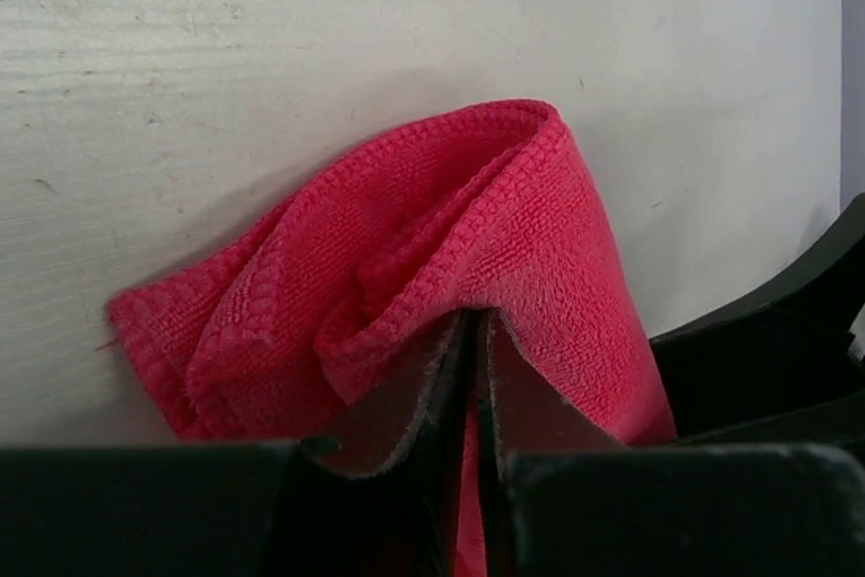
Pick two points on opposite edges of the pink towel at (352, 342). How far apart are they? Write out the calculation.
Real size ≈ 10.6 cm
Edge pixels: (159, 407), (617, 255)
Size in pixels = sqrt((617 - 159)^2 + (407 - 255)^2) = 483 px
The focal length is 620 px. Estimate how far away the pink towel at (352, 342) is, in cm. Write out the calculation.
Distance from the camera = focal length * real size / size in pixels = 620 * 10.6 / 483 = 13.6 cm
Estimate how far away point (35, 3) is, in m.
0.102
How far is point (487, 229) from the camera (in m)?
0.132
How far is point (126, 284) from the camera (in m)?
0.115
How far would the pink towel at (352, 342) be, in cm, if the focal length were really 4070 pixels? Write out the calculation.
Distance from the camera = focal length * real size / size in pixels = 4070 * 10.6 / 483 = 89.3 cm
